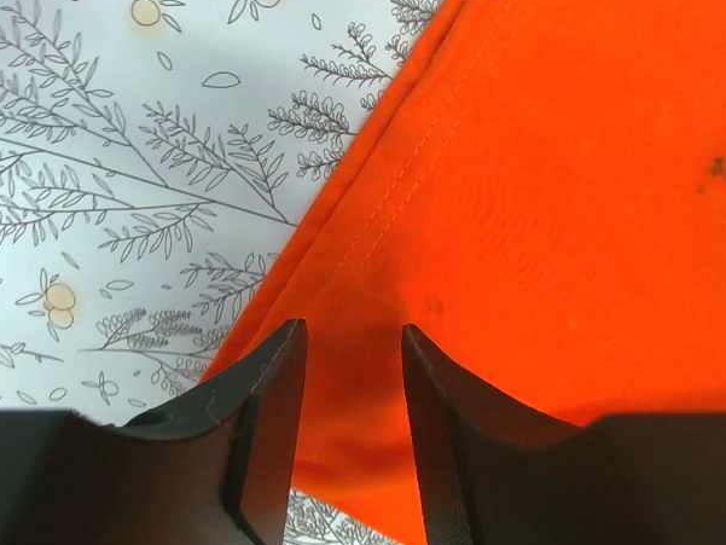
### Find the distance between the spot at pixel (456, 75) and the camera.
Roughly 14.1 cm from the viewpoint.

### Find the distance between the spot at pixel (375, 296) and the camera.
Roughly 15.7 cm from the viewpoint.

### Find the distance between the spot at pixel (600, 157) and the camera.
Roughly 14.5 cm from the viewpoint.

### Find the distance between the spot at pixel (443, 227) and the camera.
Roughly 15.1 cm from the viewpoint.

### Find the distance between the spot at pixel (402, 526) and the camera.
Roughly 18.1 cm from the viewpoint.

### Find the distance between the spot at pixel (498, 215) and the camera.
Roughly 15.0 cm from the viewpoint.

